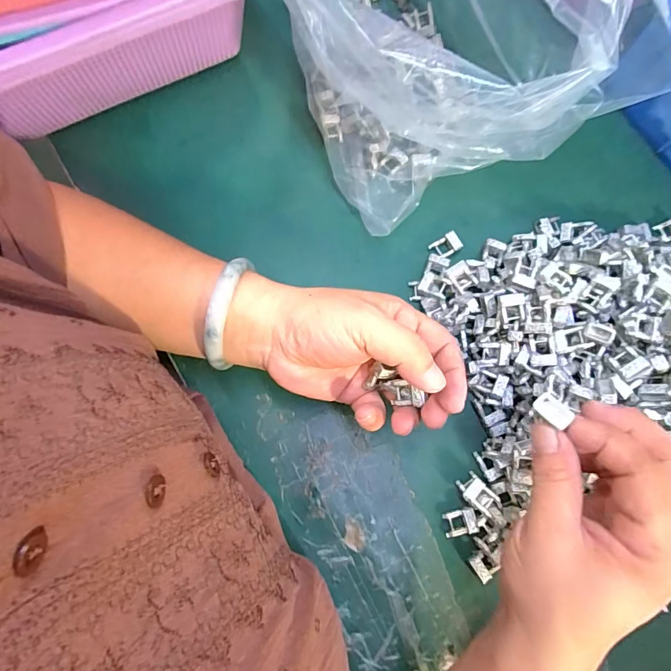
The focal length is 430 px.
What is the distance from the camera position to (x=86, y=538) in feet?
0.49

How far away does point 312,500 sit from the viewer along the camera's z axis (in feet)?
0.98

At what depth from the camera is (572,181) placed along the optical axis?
1.208 ft

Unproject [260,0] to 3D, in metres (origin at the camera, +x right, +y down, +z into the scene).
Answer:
(-0.066, -0.295, 0.391)

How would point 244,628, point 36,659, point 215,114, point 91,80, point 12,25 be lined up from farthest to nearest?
point 215,114
point 91,80
point 12,25
point 244,628
point 36,659

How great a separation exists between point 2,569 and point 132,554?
0.04m

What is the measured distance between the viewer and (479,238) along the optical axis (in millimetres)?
352

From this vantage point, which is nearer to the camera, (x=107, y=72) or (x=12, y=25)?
(x=12, y=25)

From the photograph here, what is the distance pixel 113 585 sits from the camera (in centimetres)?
14.8

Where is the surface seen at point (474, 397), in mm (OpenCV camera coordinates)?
(103, 46, 316)

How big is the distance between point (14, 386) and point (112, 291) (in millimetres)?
107

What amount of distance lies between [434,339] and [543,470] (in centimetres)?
8.6

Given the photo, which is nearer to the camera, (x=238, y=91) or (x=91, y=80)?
(x=91, y=80)

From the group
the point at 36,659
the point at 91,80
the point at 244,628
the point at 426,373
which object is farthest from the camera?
the point at 91,80

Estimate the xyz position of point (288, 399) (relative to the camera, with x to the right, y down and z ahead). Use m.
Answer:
(-0.034, 0.047, 0.316)

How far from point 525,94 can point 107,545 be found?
0.32 m

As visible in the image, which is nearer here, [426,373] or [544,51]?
[426,373]

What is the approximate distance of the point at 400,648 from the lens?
28.0cm

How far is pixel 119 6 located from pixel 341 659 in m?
0.40

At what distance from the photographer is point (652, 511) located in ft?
0.57

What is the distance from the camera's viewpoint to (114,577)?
150 millimetres

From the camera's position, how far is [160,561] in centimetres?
16.6

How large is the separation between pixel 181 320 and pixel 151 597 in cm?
14.2
